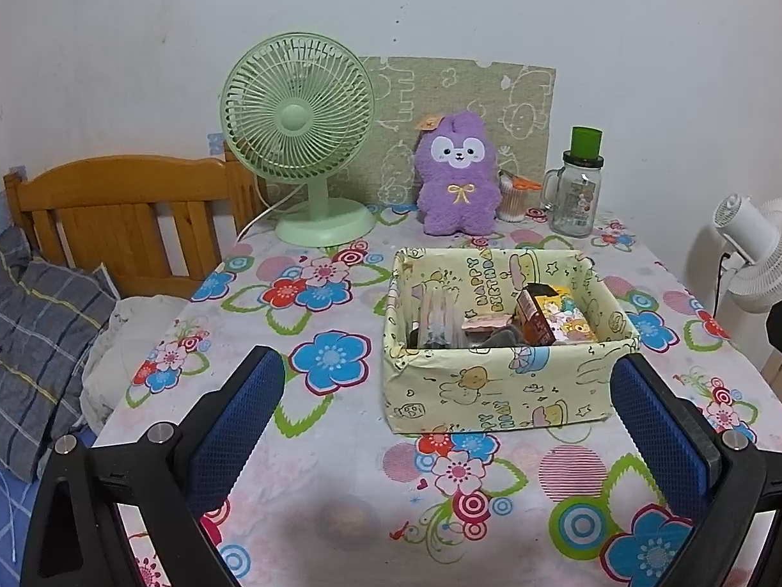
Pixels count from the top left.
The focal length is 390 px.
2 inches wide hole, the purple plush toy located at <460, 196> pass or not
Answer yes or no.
No.
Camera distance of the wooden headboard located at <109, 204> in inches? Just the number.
26.6
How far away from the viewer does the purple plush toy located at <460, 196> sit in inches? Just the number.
24.8
